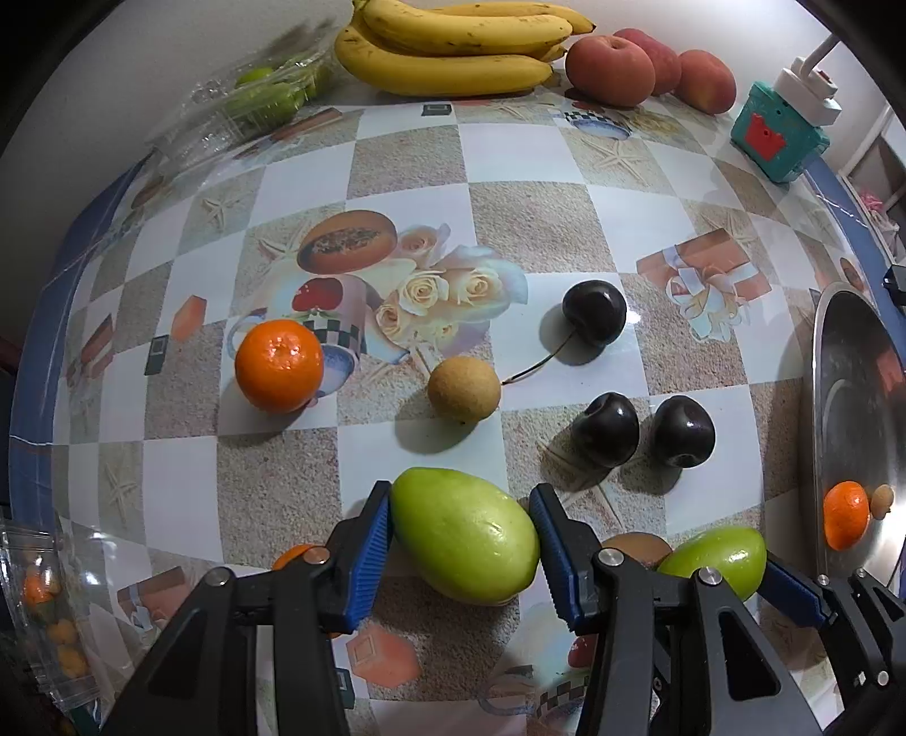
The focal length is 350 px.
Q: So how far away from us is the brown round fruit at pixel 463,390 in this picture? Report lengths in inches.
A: Roughly 5 inches from the viewpoint.
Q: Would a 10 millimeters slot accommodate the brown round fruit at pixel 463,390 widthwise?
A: No
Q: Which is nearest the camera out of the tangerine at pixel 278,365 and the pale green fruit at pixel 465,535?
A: Going with the pale green fruit.
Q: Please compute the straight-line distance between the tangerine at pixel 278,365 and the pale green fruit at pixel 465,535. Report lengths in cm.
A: The distance is about 9 centimeters.
